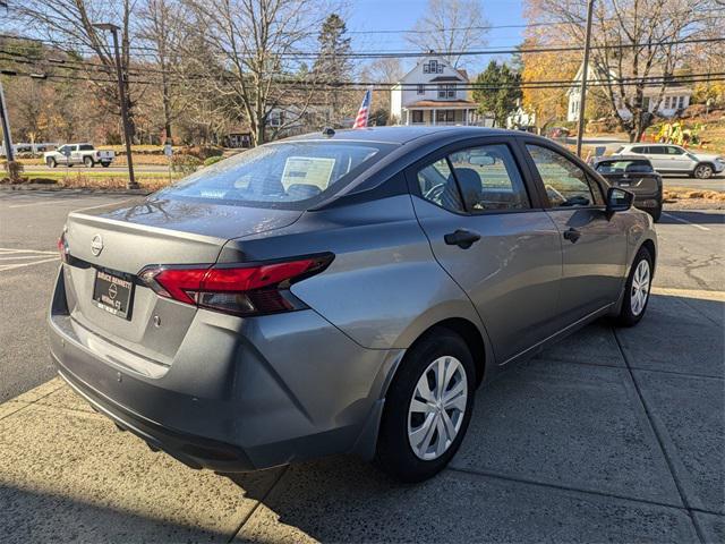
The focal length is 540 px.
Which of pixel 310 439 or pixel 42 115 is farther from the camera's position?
pixel 42 115

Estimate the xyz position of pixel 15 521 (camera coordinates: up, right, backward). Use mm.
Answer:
(-1070, -1487, -2322)

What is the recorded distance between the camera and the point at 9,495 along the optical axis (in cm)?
250

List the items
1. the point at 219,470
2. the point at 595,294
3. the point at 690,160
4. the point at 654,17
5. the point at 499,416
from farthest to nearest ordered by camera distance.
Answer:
the point at 654,17 → the point at 690,160 → the point at 595,294 → the point at 499,416 → the point at 219,470

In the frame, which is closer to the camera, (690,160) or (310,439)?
(310,439)

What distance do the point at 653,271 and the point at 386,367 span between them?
3731mm

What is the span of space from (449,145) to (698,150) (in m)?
44.4

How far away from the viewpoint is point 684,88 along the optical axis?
211 feet

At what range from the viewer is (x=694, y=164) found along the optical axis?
80.1 feet

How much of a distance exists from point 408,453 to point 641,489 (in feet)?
3.69

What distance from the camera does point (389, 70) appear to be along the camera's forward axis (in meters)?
63.8

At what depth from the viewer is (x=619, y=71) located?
34.3m

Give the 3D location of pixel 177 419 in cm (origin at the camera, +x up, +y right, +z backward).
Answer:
(-54, -67, -196)

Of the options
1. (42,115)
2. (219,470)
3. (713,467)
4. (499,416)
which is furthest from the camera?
(42,115)

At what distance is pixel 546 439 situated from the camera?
2.95m

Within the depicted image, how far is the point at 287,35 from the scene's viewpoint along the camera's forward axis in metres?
19.9

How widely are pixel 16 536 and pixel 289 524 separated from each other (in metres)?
1.12

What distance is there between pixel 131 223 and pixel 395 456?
150cm

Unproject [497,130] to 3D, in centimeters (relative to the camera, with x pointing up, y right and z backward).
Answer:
(86, 82, -330)

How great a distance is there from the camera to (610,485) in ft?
8.41

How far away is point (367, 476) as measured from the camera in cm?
265

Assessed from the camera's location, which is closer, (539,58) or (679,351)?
(679,351)

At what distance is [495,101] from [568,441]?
215 feet
